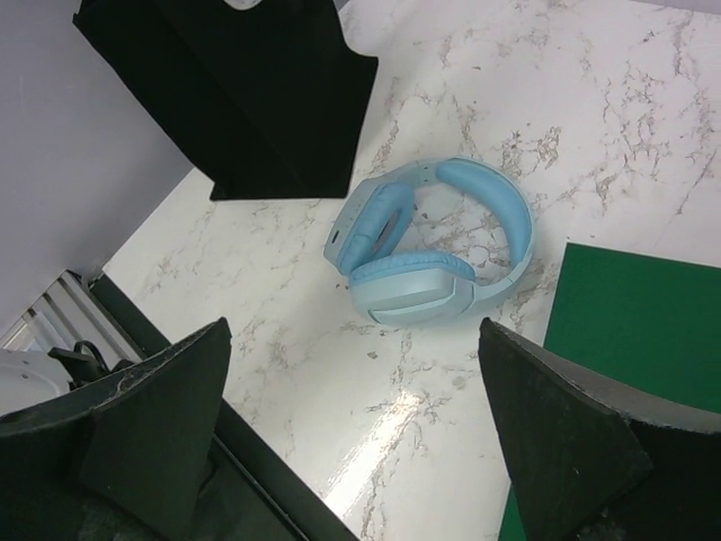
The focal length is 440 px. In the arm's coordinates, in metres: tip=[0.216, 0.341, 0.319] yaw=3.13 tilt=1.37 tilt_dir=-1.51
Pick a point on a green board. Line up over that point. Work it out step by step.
Green board: at (634, 318)
Where the gripper would land: (455, 444)
Error right in the image ≈ 0.155 m
Error up in the image ≈ 0.078 m
Image right, in the arm's axes = (cos(yaw), sin(yaw)) = (cos(3.13), sin(3.13)) = (-1.000, 0.012)
Image up, in the arm's axes = (-sin(yaw), cos(yaw)) = (-0.012, -1.000)
Move = error right × image right + error up × image up = 0.155 × (-1.000, 0.012) + 0.078 × (-0.012, -1.000) = (-0.156, -0.076) m
New position = tip + move = (0.216, 0.341) + (-0.156, -0.076) = (0.060, 0.265) m
Distance to move = √((-0.156)² + (-0.076)²) = 0.174 m
Lined up before moving (within 0.02 m)? 0.174 ≥ 0.02, so no
